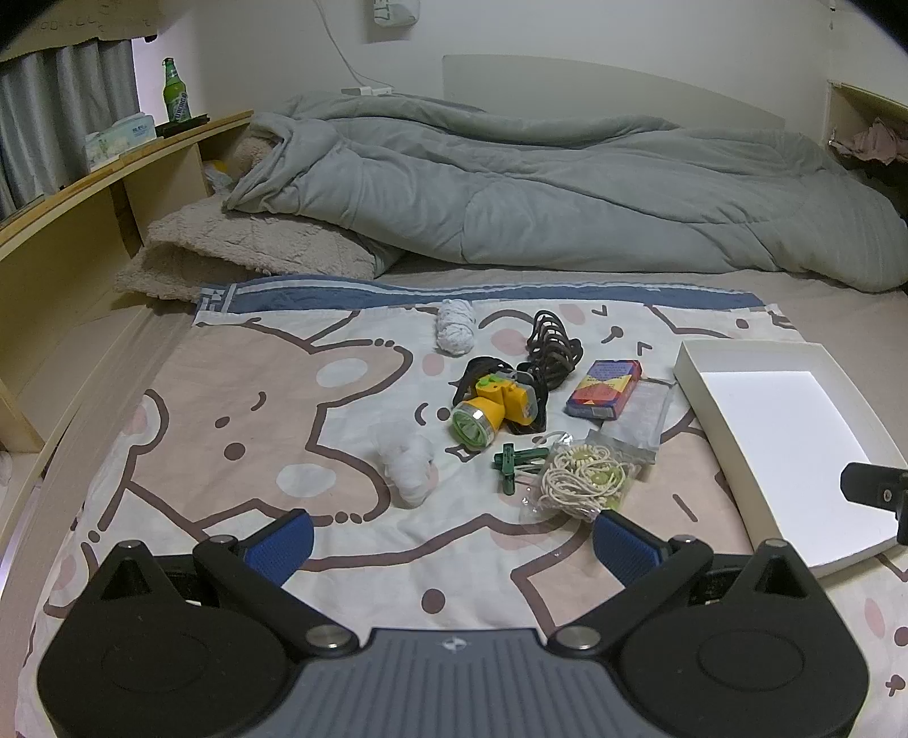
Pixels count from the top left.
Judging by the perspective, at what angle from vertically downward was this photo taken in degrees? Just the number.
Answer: 51
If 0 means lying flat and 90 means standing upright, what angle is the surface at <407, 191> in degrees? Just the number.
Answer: 37
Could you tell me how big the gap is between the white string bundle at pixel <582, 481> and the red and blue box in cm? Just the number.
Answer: 6.1
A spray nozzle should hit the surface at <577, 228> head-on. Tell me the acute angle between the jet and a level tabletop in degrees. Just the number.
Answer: 46
